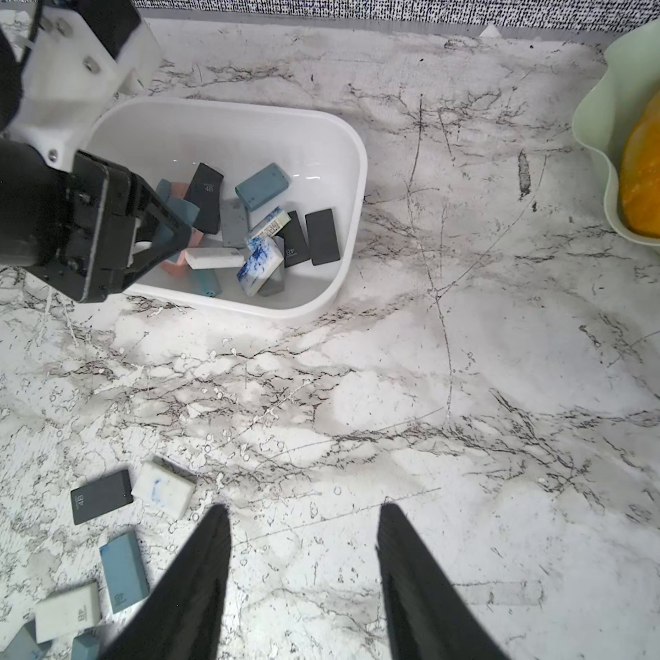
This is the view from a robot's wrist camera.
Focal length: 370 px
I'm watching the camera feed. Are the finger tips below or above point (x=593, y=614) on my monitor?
Above.

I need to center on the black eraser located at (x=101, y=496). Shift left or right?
Left.

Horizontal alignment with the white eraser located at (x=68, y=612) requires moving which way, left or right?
Left.

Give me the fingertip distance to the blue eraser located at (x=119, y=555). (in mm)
Roughly 261 mm.

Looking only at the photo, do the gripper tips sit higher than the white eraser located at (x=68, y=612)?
Yes.

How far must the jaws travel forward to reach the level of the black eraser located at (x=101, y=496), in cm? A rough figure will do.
Roughly 14 cm.

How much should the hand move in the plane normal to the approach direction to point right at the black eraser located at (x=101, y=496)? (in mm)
165 mm to the left and 161 mm down.

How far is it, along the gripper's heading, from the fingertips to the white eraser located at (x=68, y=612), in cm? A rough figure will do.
Roughly 9 cm.

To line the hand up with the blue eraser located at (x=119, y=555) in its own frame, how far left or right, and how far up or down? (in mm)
143 mm to the left and 187 mm down.

